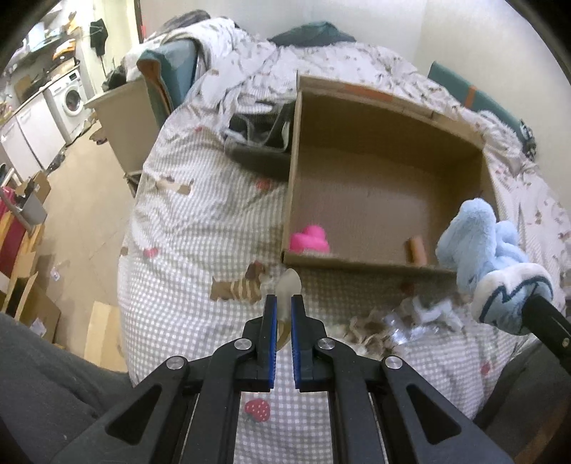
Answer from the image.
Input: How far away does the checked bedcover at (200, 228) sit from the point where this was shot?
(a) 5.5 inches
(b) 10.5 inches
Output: b
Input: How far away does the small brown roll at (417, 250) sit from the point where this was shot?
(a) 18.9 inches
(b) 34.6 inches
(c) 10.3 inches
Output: c
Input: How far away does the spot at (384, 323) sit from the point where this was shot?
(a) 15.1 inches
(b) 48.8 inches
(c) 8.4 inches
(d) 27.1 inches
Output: c
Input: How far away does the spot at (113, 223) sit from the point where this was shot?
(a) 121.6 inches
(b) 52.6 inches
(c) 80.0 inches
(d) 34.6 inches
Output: d
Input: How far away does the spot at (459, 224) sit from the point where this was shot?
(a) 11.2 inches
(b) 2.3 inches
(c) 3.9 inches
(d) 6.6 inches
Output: c
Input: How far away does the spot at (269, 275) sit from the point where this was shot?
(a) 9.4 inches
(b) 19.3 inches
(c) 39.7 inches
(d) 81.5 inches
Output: a
